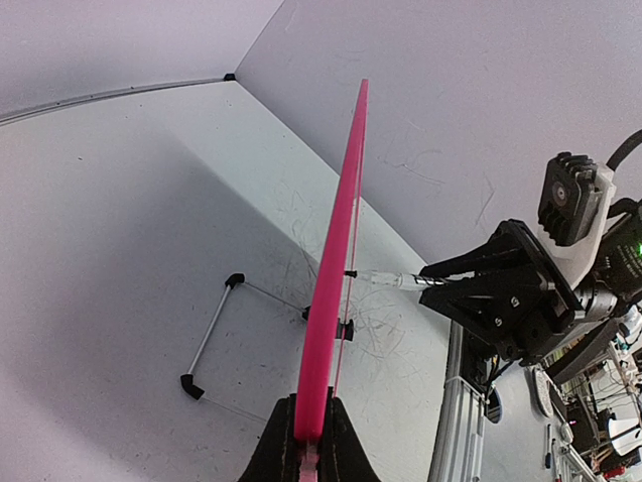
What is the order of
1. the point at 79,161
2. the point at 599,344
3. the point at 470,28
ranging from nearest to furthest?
the point at 79,161, the point at 470,28, the point at 599,344

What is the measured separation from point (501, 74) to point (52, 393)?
2.666 ft

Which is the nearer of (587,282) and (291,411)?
(291,411)

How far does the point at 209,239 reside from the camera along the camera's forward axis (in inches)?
15.76

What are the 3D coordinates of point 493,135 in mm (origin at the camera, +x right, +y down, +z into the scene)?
(353, -213, 619)

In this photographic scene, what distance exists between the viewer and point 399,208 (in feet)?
2.470

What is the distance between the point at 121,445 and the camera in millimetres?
206

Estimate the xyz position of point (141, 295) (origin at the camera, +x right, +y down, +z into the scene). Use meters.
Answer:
(-0.174, 0.054, 0.300)

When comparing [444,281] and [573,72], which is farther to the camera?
[573,72]

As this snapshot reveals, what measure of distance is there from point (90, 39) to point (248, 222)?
0.360 metres

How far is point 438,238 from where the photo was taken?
2.448ft

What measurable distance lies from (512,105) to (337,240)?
674mm

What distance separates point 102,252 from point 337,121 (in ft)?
1.861

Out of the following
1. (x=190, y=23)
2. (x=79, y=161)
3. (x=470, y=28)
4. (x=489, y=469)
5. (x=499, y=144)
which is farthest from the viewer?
(x=499, y=144)

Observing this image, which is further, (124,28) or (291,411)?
(124,28)

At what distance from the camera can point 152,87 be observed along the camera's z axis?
528 millimetres

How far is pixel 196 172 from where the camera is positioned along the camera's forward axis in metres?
0.455

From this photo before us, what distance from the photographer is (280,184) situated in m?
0.571

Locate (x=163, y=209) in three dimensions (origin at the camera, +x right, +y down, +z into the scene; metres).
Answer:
(-0.188, -0.038, 0.380)

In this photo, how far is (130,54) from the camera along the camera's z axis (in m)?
0.435

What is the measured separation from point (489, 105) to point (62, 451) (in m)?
0.804

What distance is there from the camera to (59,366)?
0.687 feet

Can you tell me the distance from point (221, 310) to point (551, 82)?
0.708 metres
